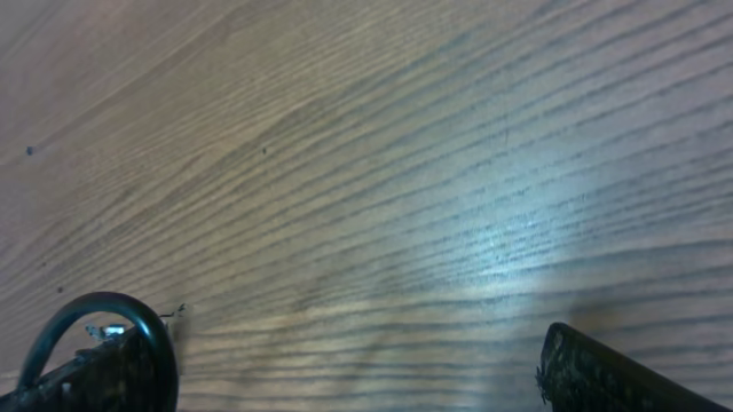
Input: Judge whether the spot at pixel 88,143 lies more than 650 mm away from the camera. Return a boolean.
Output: false
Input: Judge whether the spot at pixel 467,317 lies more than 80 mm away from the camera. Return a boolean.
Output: true
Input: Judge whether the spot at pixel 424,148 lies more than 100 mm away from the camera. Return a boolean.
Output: true
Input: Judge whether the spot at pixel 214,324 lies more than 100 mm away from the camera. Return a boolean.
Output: true
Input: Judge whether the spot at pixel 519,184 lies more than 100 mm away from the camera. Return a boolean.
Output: true
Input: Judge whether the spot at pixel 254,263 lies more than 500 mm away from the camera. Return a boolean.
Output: false
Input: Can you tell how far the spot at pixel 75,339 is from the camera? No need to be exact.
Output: Close to 293 mm.
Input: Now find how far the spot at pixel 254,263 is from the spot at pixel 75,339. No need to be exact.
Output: 192 mm or so.
